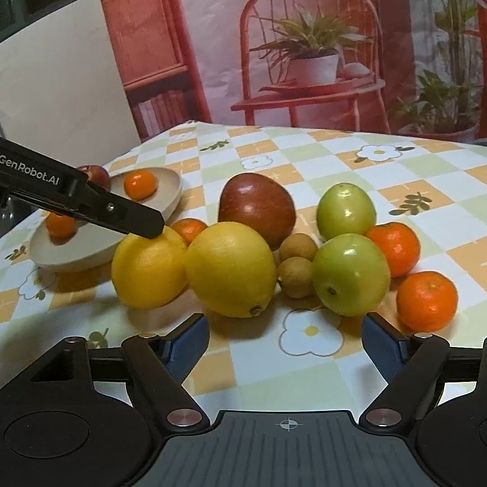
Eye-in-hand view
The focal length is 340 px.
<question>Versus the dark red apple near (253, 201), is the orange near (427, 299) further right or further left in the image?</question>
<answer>right</answer>
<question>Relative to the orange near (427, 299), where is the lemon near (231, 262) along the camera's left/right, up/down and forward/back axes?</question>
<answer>left: 0.110 m, then up: 0.019 m, then forward: 0.023 m</answer>
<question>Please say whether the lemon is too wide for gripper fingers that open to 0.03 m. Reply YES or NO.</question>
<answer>YES</answer>
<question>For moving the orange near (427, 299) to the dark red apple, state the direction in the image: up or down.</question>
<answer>up</answer>
